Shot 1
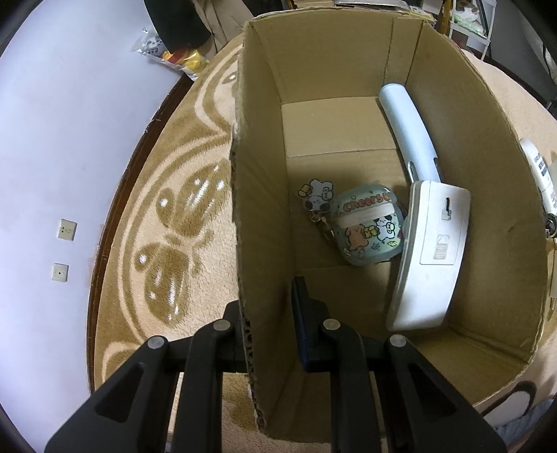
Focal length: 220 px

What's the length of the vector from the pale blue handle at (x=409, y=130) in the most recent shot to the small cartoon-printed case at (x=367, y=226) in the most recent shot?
9.4cm
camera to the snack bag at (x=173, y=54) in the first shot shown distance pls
62.9cm
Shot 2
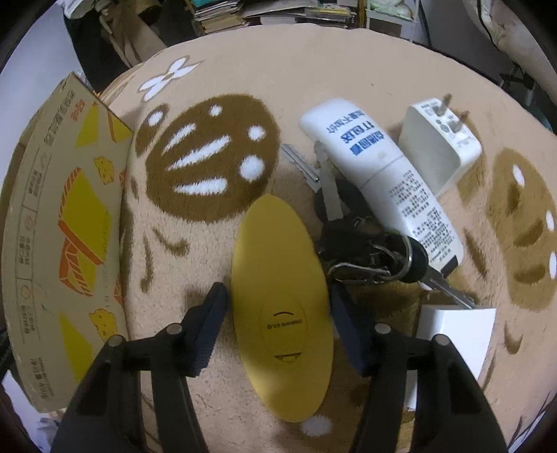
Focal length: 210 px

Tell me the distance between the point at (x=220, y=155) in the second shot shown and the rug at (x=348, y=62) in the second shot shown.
15.7cm
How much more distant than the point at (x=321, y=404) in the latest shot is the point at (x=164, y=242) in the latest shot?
4.0cm
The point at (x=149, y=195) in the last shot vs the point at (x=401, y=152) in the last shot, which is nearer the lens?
the point at (x=401, y=152) in the last shot
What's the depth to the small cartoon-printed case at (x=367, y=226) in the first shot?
14.1cm
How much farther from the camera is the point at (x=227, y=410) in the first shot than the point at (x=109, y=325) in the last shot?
4.6cm
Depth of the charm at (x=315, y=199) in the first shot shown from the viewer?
17.6cm
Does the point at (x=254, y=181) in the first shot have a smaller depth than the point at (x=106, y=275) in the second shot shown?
yep
